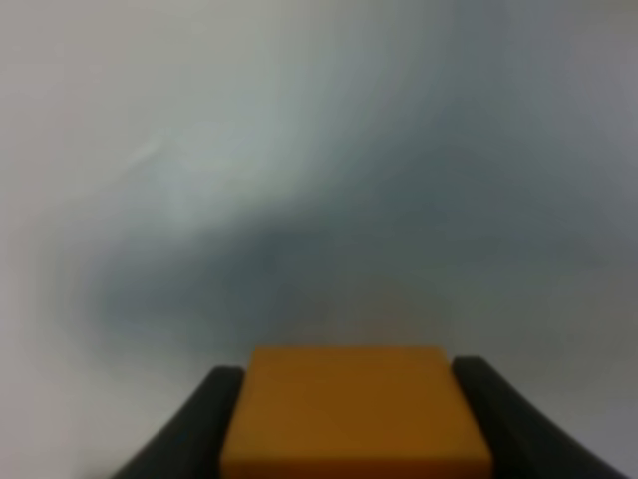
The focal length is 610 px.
**Point <620, 147> — depth?**
About 5.9 inches

**Depth of point <360, 193> from the viewer?**
About 6.1 inches

**Please tell me the depth of point <481, 115> as seen from the camera.**
About 5.9 inches

**Could you estimate how far point <119, 285> is from the camera?**
About 6.5 inches

**Distance from camera to point <599, 79>: does it exceed 3 inches?**
Yes

